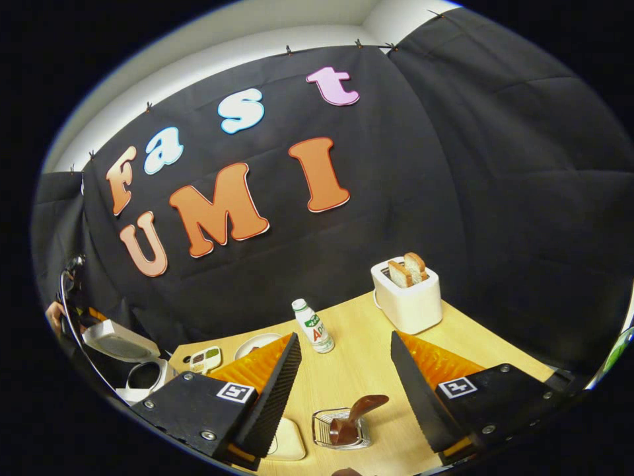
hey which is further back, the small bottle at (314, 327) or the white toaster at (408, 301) The small bottle
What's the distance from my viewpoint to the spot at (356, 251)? 32.2 inches
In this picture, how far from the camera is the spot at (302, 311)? 19.8 inches
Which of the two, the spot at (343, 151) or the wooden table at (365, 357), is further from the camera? The spot at (343, 151)
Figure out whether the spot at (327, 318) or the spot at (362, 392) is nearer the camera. The spot at (362, 392)
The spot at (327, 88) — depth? 27.4 inches
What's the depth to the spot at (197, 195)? 29.0 inches
